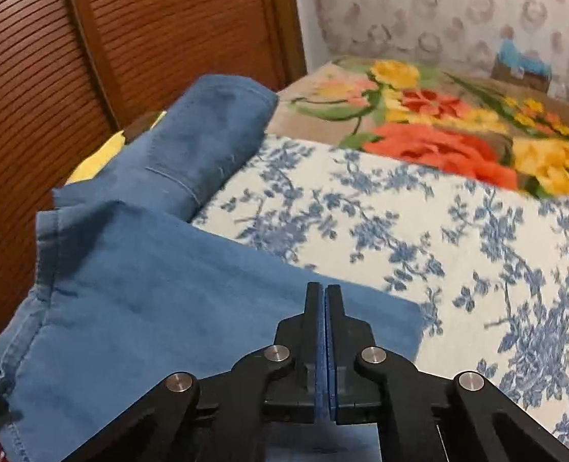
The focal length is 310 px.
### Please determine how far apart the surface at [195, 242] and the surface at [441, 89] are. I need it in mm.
They're about 1070 mm apart.

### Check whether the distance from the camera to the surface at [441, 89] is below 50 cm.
no

